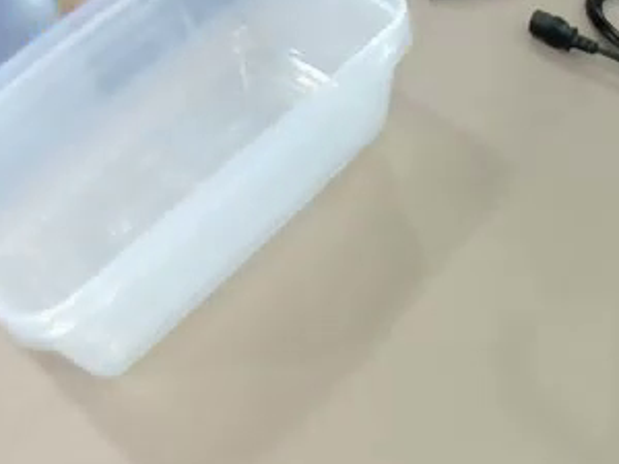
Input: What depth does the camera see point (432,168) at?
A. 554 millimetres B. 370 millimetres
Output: A
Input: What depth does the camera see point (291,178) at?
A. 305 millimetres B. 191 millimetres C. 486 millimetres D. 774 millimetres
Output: C
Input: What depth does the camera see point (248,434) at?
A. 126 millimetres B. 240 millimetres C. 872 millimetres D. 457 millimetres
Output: D
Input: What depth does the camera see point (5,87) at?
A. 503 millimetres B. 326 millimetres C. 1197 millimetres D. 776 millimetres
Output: A
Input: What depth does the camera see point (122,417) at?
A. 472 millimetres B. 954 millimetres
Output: A
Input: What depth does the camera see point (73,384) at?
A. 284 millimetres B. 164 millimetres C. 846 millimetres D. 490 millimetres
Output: D
